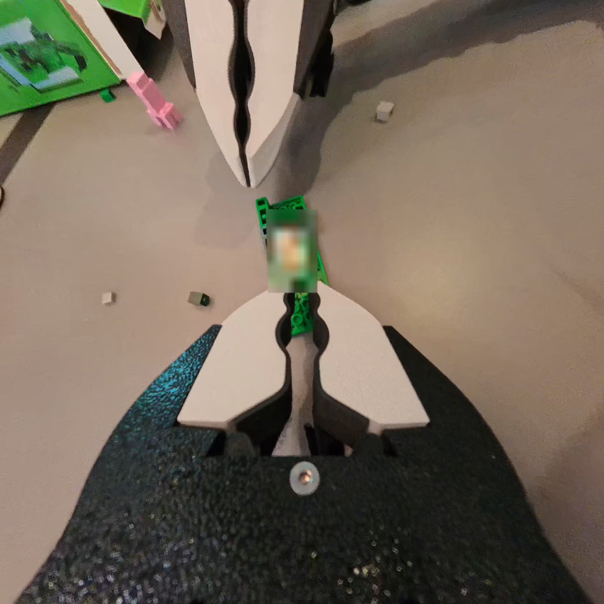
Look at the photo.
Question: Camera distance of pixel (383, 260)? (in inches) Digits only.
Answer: 6.3

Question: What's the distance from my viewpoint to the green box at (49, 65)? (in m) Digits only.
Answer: 0.263

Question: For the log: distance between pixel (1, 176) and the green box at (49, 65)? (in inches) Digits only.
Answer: 5.1

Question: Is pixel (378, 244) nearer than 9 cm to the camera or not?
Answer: no

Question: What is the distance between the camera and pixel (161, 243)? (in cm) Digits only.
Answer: 20.4

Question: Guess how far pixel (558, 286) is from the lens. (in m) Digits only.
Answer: 0.136

